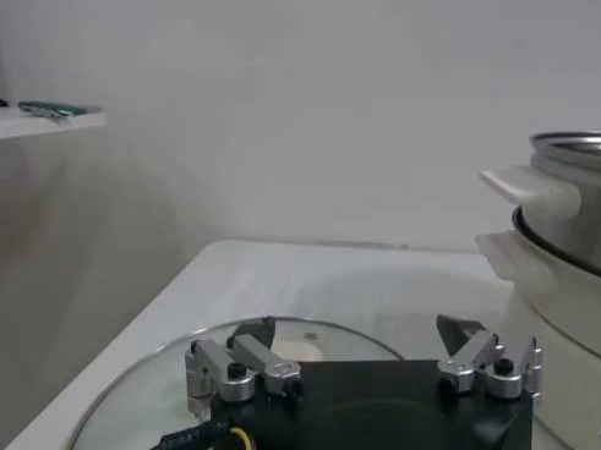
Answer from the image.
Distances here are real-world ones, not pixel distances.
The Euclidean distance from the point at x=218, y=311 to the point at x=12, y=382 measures 0.702 meters.
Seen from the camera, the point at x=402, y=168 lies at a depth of 0.622 meters.
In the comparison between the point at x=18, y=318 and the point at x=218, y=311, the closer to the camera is the point at x=218, y=311.
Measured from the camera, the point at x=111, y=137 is 0.683 meters away.
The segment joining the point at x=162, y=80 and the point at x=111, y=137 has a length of 0.132 meters.
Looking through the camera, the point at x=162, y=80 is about 0.637 meters away.
